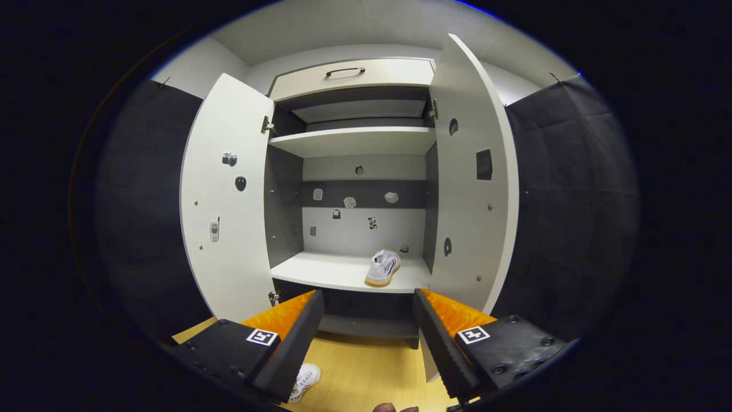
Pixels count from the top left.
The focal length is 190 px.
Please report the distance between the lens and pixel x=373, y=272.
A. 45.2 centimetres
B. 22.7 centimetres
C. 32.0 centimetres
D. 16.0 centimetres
A
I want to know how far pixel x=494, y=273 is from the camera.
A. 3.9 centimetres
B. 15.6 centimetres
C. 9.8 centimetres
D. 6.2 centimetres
B
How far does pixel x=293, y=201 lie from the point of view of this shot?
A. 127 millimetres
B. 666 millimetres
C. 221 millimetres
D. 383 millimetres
B
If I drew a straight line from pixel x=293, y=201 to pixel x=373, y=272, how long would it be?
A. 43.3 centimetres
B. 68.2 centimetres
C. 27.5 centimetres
A
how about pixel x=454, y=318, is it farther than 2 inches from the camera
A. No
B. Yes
B
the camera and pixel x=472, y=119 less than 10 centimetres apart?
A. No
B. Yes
A
